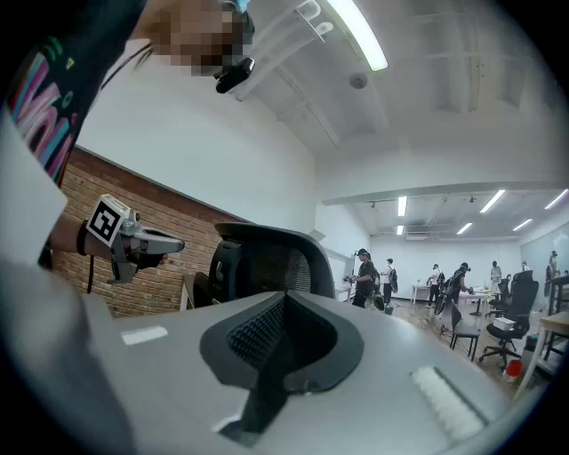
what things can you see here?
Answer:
table, chairs, people, gripper, brick wall, ceiling lights, white brush-like strip
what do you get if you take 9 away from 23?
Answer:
23 minus 9 is 14.
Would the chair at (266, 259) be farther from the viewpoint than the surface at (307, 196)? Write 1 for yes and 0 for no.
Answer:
0
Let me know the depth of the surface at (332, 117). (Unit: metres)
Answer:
1.61
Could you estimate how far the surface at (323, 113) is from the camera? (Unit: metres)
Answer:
1.57
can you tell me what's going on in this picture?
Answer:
a person wearing a gripper device on their wrist is by a pale table with a black chair behind it, while other people stand around tables in a big white room.
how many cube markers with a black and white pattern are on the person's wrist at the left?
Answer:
just one
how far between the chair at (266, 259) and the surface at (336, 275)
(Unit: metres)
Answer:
3.29
